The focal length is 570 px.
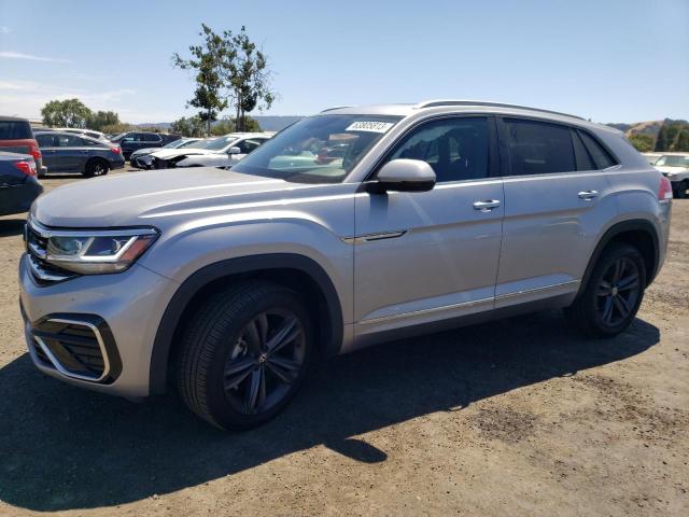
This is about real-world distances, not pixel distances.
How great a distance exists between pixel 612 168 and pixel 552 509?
2834mm

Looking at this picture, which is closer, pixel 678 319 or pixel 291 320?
pixel 291 320

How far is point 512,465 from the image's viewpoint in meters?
2.85

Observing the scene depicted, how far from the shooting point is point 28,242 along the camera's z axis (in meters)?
3.13

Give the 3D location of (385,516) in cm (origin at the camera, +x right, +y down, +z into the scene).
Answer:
(18, 110, 243)

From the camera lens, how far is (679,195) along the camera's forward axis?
19609mm

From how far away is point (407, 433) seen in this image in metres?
3.12

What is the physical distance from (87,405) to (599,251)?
3.63m

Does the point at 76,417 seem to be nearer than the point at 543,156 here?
Yes

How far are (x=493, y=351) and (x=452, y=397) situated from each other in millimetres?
922

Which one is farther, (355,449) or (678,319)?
(678,319)

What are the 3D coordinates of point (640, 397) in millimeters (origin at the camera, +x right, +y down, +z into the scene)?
(1894, 894, 3666)

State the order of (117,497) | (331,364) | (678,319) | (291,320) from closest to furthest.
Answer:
1. (117,497)
2. (291,320)
3. (331,364)
4. (678,319)

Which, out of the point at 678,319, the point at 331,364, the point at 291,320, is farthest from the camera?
the point at 678,319

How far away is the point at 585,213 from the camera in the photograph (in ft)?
13.5

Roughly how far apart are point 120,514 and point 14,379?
64.4 inches

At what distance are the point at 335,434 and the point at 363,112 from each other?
2077 mm

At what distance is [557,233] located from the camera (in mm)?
3963

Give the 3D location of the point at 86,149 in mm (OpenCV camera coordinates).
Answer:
(-8142, -3451, 18062)

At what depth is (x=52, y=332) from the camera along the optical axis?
8.81 feet

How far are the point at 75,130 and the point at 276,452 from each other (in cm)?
2273

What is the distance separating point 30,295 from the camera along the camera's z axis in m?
2.75

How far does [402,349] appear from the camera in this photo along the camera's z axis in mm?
4328
